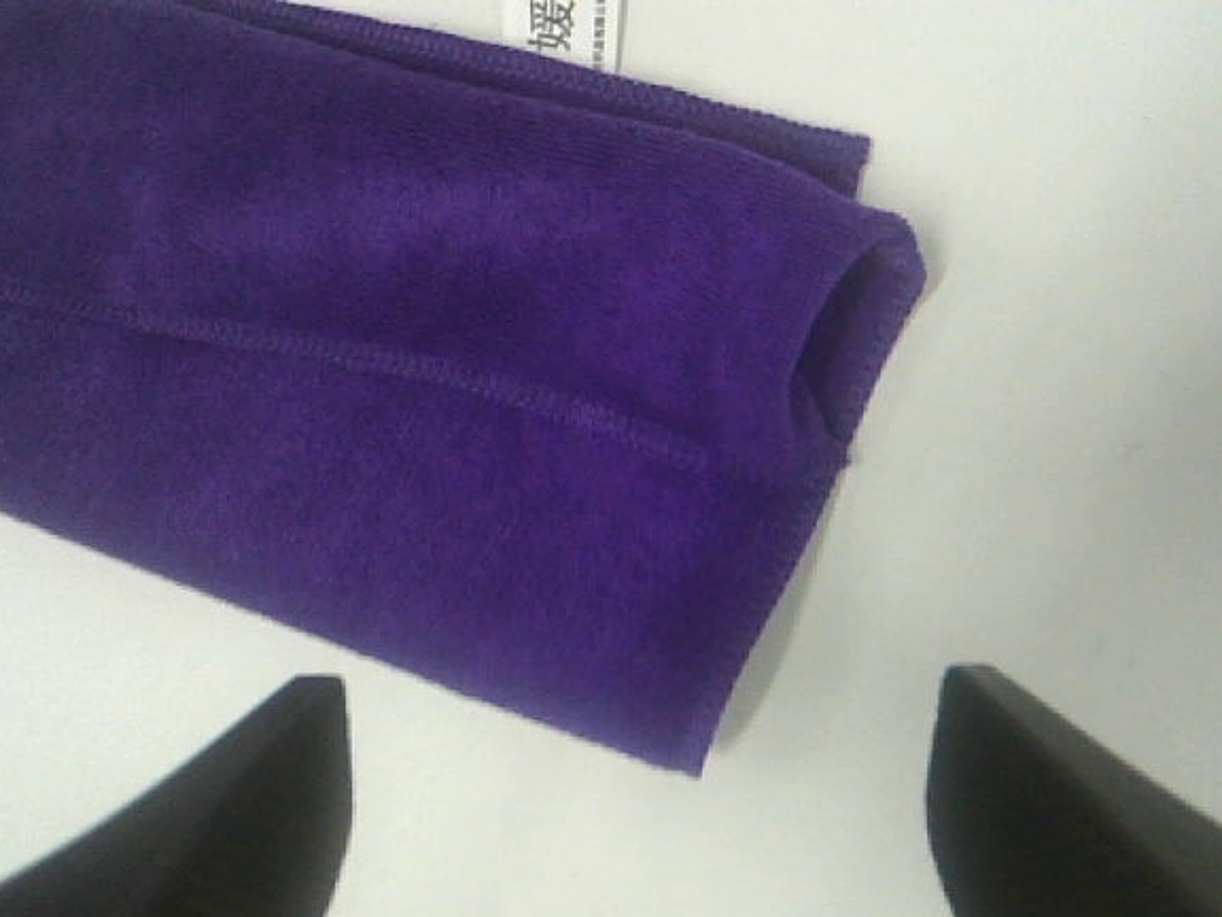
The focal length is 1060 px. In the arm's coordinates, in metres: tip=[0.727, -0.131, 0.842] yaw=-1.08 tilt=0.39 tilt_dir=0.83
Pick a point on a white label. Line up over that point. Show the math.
White label: pixel (575, 41)
Going straight down, the gripper lands at: (686, 627)
Error right in the image: about -0.024 m
Error up in the image: about 0.122 m
Image right, in the arm's axes = (cos(yaw), sin(yaw)) = (cos(-1.08), sin(-1.08)) = (0.471, -0.882)
Image up, in the arm's axes = (-sin(yaw), cos(yaw)) = (0.882, 0.471)
Move = error right * image right + error up * image up = -0.024 * (0.471, -0.882) + 0.122 * (0.882, 0.471) = (0.096, 0.079) m
Goal = tip + move = (0.727, -0.131) + (0.096, 0.079) = (0.823, -0.052) m
Distance to move = sqrt(0.096^2 + 0.079^2) = 0.124 m
Already lined up (within 0.02 m)? 0.124 >= 0.02, so no
